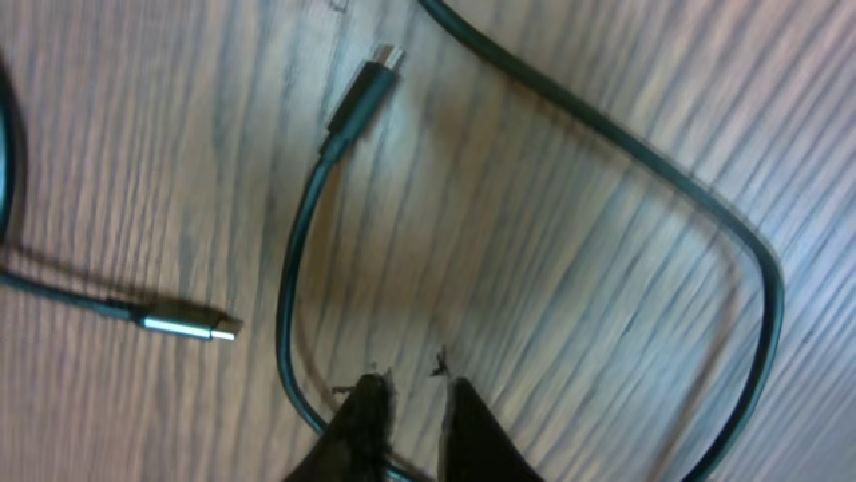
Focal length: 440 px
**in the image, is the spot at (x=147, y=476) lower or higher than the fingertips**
Lower

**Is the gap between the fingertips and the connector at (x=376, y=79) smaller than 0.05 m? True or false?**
False

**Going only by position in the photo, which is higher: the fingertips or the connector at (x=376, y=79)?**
The connector at (x=376, y=79)

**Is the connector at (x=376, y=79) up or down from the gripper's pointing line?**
Up

